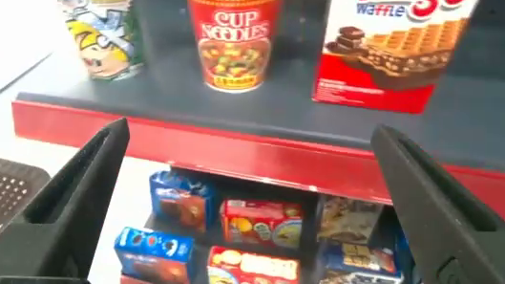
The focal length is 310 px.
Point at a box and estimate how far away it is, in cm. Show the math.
Pixel: (249, 274)
Edges: (207, 267), (296, 283)
Size in the image = √((296 - 207)² + (283 - 267)²) = 90 px
True size ≈ 14.8 cm
Depth = focal length · true size / size in the image = 310 · 14.8 / 90 = 51.0 cm
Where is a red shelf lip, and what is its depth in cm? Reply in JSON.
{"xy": [324, 168], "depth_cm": 26.0}
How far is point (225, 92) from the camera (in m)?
0.31
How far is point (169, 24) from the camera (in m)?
0.44
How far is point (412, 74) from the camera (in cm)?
25.7
